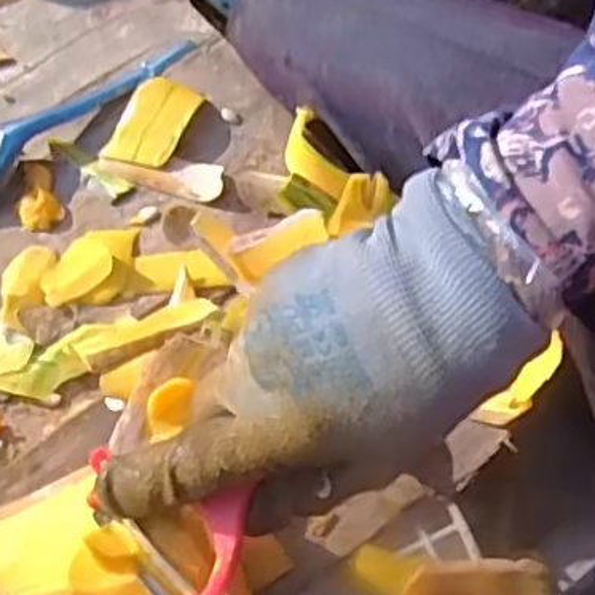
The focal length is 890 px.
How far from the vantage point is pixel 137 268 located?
0.449 m

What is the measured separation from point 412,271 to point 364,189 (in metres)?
0.143

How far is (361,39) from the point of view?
444 millimetres

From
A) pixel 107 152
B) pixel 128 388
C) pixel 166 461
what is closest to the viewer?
pixel 166 461

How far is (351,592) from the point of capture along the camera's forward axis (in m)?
0.409

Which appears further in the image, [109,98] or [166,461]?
[109,98]

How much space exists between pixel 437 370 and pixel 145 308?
19.2 cm

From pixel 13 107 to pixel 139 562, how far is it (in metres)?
0.284

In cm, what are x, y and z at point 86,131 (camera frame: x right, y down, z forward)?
(-11.5, -9.0, 47.7)

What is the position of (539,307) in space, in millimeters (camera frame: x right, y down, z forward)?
(79, 3, 294)

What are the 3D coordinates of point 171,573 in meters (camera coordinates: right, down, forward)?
(-0.044, 0.097, 0.315)

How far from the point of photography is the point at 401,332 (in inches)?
11.53

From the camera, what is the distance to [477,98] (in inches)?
16.70

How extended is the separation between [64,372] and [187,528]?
13.4 cm

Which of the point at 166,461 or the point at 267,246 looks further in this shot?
the point at 267,246

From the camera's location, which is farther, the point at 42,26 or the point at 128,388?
the point at 42,26

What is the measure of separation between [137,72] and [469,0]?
18.2 centimetres

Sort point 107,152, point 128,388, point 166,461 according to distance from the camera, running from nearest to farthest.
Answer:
1. point 166,461
2. point 128,388
3. point 107,152

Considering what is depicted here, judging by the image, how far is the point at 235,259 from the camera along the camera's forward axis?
0.438m

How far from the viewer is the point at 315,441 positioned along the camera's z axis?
0.287 m

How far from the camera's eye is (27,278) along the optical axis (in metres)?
0.443

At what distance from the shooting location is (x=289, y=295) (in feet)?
1.013

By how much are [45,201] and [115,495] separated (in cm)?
20.5
